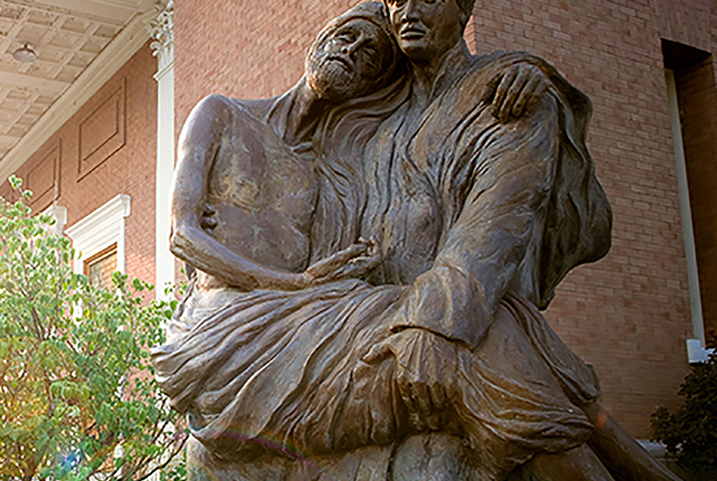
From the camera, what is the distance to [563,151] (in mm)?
2697

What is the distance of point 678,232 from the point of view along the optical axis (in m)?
10.2

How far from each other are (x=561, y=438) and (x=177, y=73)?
12.7 m

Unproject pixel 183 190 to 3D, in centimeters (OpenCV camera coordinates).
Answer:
(-47, -14, 270)

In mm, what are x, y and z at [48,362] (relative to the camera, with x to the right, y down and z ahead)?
(-1887, 740, 6060)

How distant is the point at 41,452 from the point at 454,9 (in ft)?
14.8

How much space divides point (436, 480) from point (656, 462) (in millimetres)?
598

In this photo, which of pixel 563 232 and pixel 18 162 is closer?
pixel 563 232

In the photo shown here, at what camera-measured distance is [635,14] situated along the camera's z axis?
10429 mm

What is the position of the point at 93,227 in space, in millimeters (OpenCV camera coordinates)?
(-5115, -254, 19180)

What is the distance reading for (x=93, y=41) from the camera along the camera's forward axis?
19.0m

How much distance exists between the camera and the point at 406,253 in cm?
266

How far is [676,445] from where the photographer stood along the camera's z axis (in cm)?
885

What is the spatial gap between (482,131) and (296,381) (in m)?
0.83

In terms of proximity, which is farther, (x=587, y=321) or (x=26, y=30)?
(x=26, y=30)

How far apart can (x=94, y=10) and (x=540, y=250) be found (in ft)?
52.1

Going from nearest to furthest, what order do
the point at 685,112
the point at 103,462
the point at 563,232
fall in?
the point at 563,232
the point at 103,462
the point at 685,112

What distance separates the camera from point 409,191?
273 cm

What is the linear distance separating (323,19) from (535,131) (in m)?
8.61

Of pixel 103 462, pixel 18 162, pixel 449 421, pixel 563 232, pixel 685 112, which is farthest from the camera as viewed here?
pixel 18 162

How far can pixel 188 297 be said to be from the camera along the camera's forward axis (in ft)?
8.90

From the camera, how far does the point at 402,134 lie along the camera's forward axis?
2.85 meters

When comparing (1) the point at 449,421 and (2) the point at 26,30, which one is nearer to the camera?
(1) the point at 449,421
